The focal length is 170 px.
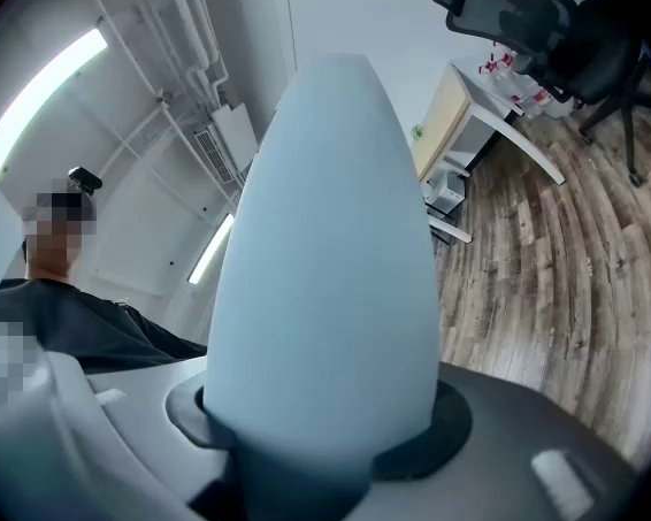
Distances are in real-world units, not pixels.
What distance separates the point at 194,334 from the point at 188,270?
1742 millimetres

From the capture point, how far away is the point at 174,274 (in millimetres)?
2629

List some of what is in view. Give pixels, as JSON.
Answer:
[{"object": "panel", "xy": [329, 250]}]

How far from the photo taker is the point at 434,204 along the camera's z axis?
2.210m

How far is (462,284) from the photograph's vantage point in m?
1.462

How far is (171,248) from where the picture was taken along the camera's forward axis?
96.87 inches

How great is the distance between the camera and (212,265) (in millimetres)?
3527

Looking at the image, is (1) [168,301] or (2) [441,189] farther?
(1) [168,301]

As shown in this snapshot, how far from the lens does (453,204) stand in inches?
79.87

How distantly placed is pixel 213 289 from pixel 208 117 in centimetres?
358.1

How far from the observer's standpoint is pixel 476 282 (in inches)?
50.32

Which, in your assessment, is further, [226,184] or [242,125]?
[226,184]

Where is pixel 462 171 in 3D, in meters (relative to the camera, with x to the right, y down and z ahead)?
(1.837, -1.182, 1.869)

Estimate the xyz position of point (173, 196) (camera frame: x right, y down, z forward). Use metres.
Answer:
(-2.470, -1.086, 2.177)

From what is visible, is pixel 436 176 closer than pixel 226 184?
Yes

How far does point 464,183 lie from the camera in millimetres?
1956

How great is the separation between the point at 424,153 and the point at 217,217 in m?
3.755

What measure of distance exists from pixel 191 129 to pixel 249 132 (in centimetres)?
93.4
